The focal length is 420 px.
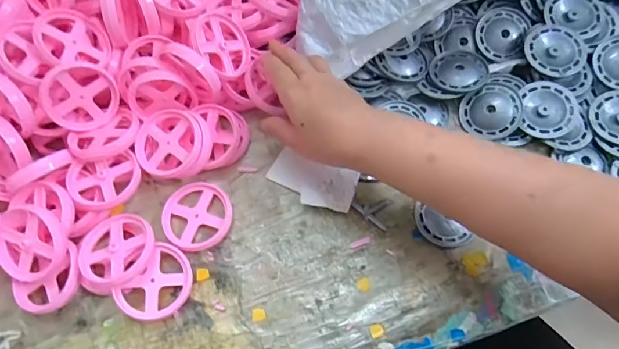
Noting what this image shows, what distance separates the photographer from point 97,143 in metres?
0.40

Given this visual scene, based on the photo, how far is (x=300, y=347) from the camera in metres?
0.35

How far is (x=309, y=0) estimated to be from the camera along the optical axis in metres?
0.41

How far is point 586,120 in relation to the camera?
0.40m

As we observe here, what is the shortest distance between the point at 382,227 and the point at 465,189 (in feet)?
0.39

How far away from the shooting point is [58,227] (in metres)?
0.35

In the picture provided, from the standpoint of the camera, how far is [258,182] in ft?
1.34

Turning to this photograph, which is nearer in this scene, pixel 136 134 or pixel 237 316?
pixel 237 316

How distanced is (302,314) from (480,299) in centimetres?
15.1

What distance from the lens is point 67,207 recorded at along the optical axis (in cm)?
36.5

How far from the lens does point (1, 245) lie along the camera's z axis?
1.193 feet

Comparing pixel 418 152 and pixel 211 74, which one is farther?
pixel 211 74

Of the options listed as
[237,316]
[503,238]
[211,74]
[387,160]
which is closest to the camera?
[503,238]

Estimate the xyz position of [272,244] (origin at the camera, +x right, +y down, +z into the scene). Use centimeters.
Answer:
(-3.4, 6.4, 38.4)

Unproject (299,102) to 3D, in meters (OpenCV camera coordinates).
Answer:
(-0.008, -0.059, 0.342)

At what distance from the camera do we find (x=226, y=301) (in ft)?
1.20

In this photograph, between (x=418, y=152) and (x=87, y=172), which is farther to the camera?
(x=87, y=172)

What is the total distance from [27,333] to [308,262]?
0.828ft

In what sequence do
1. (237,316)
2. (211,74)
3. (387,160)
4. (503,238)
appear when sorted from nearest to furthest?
(503,238)
(387,160)
(237,316)
(211,74)

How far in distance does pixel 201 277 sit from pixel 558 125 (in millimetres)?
362

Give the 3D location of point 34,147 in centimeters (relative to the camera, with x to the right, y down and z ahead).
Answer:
(-28.3, -2.8, 42.9)

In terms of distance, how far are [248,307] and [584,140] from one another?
0.35 m

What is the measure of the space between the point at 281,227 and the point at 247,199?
0.149ft
